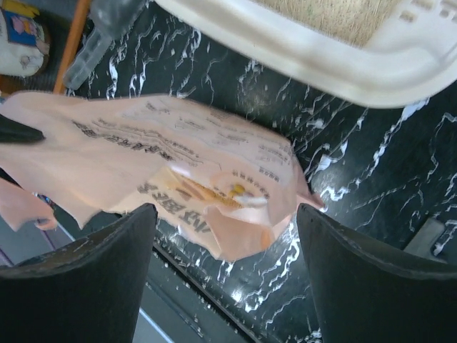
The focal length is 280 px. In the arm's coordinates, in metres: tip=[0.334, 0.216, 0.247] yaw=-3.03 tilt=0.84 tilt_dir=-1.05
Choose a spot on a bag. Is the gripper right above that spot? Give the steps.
Bag: at (219, 175)
Spot straight below the gripper: (261, 192)
Gap right in the picture: about -0.028 m
Gap up in the picture: about 0.013 m
Picture right, in the arm's axes = (cos(yaw), sin(yaw)) = (cos(-3.03), sin(-3.03)) = (-0.994, -0.111)
Picture up, in the arm's axes = (-sin(yaw), cos(yaw)) = (0.111, -0.994)
Move = gap right * picture right + gap up * picture up = -0.028 * (-0.994, -0.111) + 0.013 * (0.111, -0.994) = (0.029, -0.010) m
Target = tip + move = (0.334, 0.216) + (0.029, -0.010) = (0.363, 0.206) m
Length of the move = sqrt(0.029^2 + (-0.010)^2) = 0.031 m
Lined up (within 0.02 m)? 0.031 >= 0.02, so no
